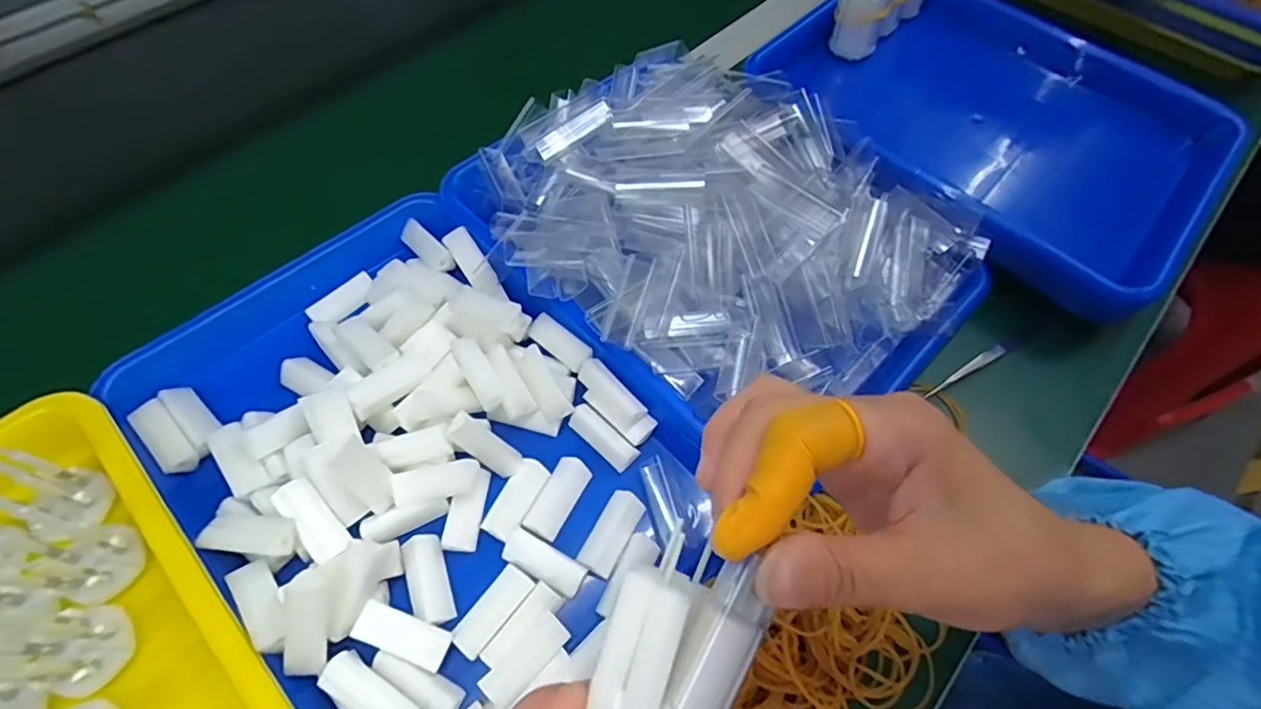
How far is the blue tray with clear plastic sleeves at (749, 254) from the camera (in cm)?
39.7
